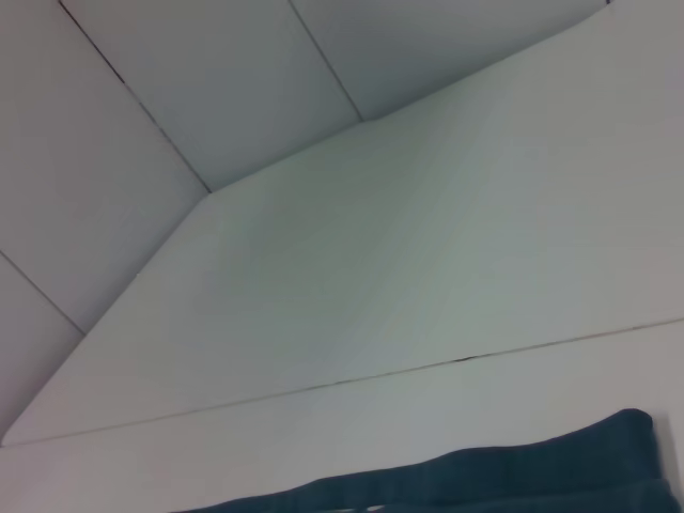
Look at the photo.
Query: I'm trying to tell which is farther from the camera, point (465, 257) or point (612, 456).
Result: point (465, 257)
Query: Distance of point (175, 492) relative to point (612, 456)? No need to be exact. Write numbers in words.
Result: three hundred fifty-one millimetres
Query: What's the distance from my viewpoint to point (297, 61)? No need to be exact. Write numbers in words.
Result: one thousand eleven millimetres
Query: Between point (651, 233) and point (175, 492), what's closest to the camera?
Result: point (651, 233)
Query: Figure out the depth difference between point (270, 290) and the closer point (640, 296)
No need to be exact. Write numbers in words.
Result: three hundred thirty-one millimetres
